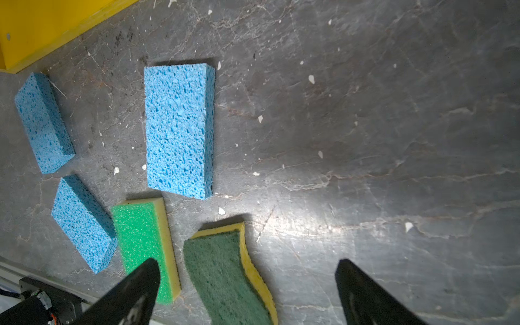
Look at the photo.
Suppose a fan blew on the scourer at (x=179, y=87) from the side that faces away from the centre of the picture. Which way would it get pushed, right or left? Right
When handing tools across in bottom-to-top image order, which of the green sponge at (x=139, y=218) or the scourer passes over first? The green sponge
